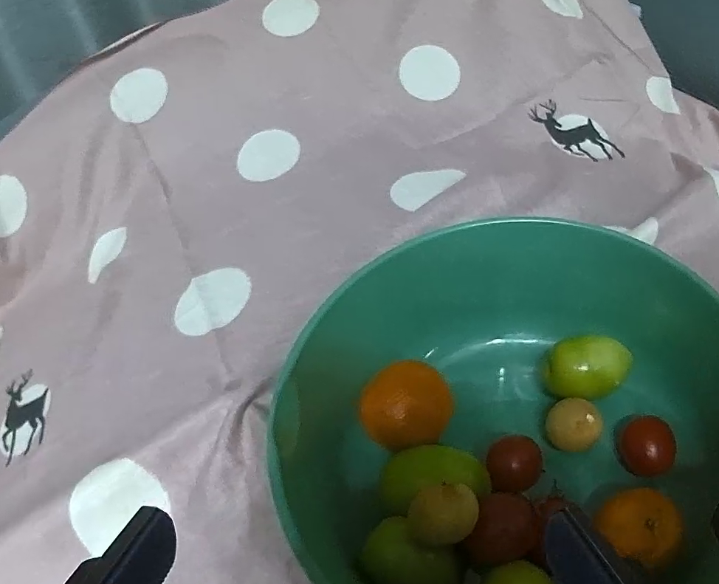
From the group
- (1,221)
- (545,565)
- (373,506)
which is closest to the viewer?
(545,565)

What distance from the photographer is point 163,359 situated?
31.1 cm

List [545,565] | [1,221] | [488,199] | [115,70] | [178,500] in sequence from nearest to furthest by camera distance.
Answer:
[545,565] < [178,500] < [488,199] < [1,221] < [115,70]

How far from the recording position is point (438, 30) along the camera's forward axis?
1.519ft

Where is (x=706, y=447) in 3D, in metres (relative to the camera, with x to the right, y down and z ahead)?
(0.165, 0.064, 0.160)

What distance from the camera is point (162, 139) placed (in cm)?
46.2

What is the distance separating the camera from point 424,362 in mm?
239

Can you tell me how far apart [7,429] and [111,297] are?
15.7 centimetres

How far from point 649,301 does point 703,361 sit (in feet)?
0.135

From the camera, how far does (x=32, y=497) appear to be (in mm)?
237

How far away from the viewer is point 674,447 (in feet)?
0.560

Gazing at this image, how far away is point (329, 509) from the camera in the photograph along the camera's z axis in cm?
17.2

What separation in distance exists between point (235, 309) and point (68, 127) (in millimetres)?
339

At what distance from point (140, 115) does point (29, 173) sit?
0.480 feet

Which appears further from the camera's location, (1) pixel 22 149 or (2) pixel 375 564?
(1) pixel 22 149

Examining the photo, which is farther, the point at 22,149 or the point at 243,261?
the point at 22,149

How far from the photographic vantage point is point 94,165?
17.44 inches

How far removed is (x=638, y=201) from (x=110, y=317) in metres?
0.482

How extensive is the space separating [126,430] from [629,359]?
314mm

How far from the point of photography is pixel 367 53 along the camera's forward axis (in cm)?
47.6

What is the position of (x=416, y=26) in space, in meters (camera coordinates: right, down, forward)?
(0.064, -0.315, 0.467)

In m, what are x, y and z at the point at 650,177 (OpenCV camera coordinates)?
(0.289, -0.130, 0.383)

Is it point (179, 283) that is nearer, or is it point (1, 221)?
point (179, 283)
